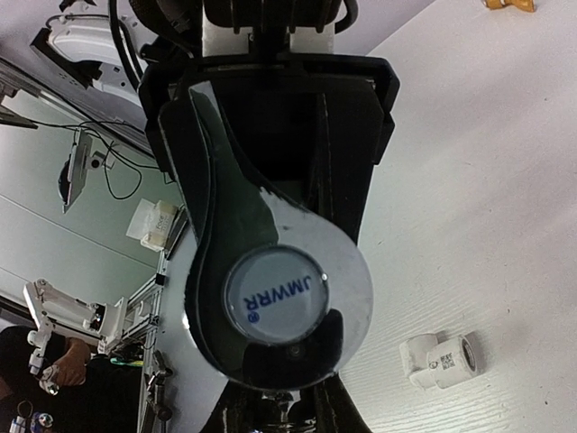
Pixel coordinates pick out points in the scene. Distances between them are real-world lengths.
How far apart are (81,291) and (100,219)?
0.978m

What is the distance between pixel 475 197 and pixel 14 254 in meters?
2.495

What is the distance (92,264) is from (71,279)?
13.97 inches

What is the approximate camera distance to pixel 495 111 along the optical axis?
0.903ft

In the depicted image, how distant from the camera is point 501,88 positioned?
276 millimetres

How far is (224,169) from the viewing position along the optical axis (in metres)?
0.077

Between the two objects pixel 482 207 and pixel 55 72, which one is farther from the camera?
pixel 55 72

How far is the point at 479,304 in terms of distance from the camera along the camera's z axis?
0.221m

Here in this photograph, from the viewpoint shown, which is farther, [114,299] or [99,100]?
[114,299]

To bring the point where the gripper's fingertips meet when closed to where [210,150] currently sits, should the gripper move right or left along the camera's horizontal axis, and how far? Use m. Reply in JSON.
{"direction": "left", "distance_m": 0.021}

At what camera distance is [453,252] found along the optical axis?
10.31 inches

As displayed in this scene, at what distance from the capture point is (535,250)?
199mm

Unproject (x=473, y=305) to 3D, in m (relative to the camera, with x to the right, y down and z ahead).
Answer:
(0.165, 0.076, 0.225)

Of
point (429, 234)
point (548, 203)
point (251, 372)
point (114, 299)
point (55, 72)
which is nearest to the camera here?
point (251, 372)

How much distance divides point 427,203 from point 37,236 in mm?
2038

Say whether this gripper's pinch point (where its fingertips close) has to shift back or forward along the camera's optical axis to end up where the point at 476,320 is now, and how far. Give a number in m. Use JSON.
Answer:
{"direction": "forward", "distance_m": 0.123}

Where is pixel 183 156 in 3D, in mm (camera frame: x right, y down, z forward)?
(-28, -17, 84)

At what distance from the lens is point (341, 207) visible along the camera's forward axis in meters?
0.087

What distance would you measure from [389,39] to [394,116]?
0.214 m

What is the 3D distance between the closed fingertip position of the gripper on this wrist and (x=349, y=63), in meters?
0.111

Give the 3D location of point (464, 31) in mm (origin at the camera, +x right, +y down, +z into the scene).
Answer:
(273, -278, 352)

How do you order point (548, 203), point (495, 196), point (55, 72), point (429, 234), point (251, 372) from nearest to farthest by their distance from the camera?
point (251, 372)
point (548, 203)
point (495, 196)
point (429, 234)
point (55, 72)

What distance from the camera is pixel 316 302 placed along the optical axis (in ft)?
0.225

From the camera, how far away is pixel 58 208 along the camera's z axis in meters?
1.342

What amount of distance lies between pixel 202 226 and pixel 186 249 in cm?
70.5

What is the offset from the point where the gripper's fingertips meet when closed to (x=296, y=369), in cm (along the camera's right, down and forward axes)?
(0.1, -1.6, -2.8)

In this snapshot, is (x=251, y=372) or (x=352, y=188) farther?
(x=352, y=188)
